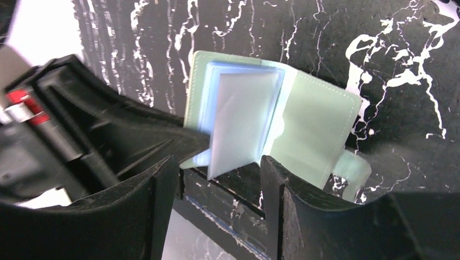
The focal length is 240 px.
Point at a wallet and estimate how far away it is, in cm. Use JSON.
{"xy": [272, 112], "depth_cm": 21.1}
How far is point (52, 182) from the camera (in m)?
0.153
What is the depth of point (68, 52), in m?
0.543
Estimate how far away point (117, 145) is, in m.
0.168
